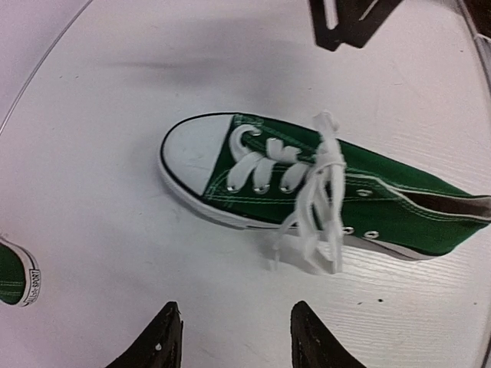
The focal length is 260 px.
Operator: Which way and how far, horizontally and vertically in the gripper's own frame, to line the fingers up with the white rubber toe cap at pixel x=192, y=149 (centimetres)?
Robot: To center the white rubber toe cap at pixel x=192, y=149 on the tool axis, the gripper moves 3.5 cm left and 2.6 cm up.
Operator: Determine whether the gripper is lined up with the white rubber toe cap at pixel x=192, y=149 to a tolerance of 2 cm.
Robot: no
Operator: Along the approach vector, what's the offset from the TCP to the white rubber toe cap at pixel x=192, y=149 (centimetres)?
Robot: The white rubber toe cap at pixel x=192, y=149 is 11.8 cm ahead.
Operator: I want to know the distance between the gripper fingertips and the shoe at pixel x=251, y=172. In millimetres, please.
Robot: Roughly 97 mm.
